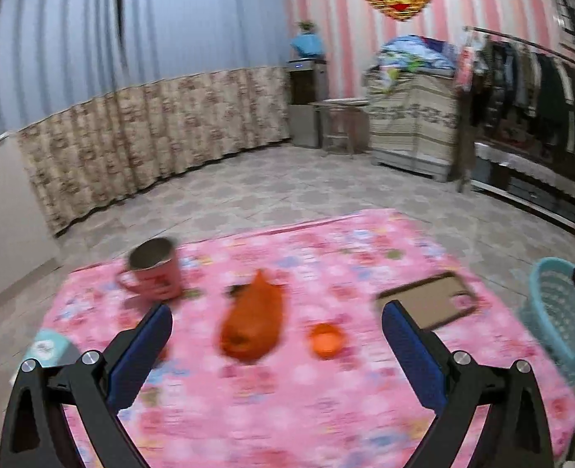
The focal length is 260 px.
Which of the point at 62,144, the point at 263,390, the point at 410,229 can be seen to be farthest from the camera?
the point at 62,144

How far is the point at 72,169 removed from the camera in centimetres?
147.7

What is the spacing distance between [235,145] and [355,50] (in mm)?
1690

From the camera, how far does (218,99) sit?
89.03 inches

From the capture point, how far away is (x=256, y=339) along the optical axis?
9.83 inches

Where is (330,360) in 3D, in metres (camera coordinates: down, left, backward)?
(0.134, -0.047, -0.247)

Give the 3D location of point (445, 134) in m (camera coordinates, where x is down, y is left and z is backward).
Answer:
(-0.763, -1.243, -1.622)

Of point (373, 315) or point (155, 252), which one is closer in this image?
point (373, 315)

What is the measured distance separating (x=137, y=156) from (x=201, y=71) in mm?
1015

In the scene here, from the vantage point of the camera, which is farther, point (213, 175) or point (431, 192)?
point (213, 175)

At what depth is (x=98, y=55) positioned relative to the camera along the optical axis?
123.2 cm

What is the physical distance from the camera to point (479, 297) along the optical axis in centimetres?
28.7

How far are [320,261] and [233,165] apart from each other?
88.79 inches

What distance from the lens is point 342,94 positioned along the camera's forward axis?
252.9cm

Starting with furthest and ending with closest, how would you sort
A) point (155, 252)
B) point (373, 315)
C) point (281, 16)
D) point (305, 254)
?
point (281, 16) > point (305, 254) > point (155, 252) > point (373, 315)

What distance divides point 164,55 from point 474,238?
106.75 inches

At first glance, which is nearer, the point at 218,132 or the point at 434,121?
the point at 434,121

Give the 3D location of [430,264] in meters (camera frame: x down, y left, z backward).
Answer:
(0.047, -0.221, -0.351)

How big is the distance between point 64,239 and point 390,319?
7.308 ft

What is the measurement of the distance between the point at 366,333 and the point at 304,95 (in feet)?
9.25

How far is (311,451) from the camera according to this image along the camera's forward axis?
16.2 cm

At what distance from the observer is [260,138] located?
279.4 cm

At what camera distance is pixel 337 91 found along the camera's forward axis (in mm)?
2543
